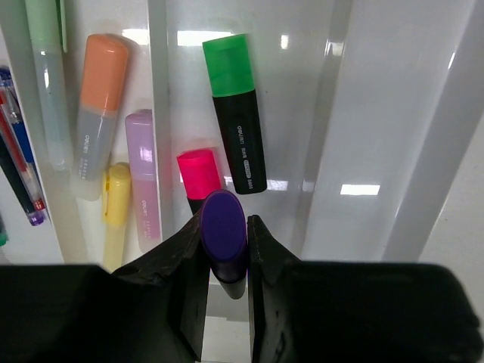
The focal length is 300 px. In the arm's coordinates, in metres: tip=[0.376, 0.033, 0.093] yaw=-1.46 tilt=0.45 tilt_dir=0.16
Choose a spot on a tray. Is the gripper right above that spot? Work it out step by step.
Tray: at (392, 114)
Spot straight below the gripper: (235, 171)
Offset right in the image: about 0.106 m
Offset up in the image: about 0.038 m
Image right, in the arm's axes = (cos(yaw), sin(yaw)) = (cos(-1.46), sin(-1.46)) = (0.111, -0.994)
Image up, in the arm's axes = (-sin(yaw), cos(yaw)) = (0.994, 0.111)
Move = offset right * image right + offset up * image up = 0.106 * (0.111, -0.994) + 0.038 * (0.994, 0.111) = (0.050, -0.101) m
Target = tip + move = (0.376, 0.033) + (0.050, -0.101) = (0.426, -0.068) m
Length of the move = sqrt(0.050^2 + (-0.101)^2) = 0.113 m
Lined up (within 0.02 m)? 0.113 >= 0.02, so no
